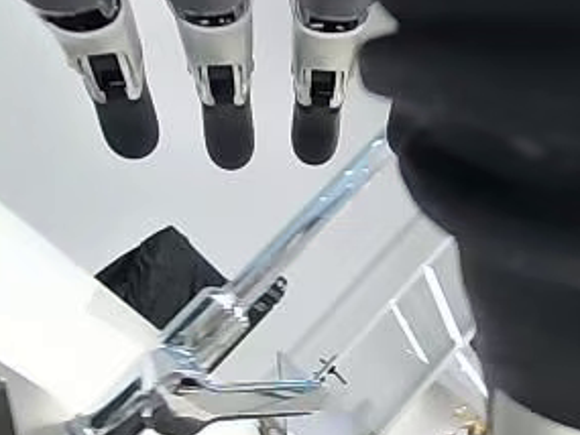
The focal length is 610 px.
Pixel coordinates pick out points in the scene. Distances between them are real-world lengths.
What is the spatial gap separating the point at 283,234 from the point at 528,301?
0.49 meters

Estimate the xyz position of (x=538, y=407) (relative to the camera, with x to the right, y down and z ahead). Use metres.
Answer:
(0.033, 0.025, 0.079)

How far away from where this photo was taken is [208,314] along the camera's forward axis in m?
0.50

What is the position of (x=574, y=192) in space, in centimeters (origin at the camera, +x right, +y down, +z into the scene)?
(2.8, -0.3, 5.8)

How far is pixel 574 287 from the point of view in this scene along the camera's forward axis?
0.204 feet

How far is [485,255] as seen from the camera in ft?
0.22

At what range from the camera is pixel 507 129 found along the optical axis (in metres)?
0.06

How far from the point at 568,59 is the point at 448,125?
0.051 ft

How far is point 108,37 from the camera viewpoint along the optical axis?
0.454ft

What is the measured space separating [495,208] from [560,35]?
0.02 m

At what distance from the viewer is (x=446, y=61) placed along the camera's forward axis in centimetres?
6.0

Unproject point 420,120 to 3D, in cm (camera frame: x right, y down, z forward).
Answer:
(1.5, -1.1, 7.1)

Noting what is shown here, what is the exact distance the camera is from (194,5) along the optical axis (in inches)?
4.92

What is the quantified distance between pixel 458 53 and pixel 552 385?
0.04 m

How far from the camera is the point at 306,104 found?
0.587 feet

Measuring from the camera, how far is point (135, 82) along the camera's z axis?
15.9 cm
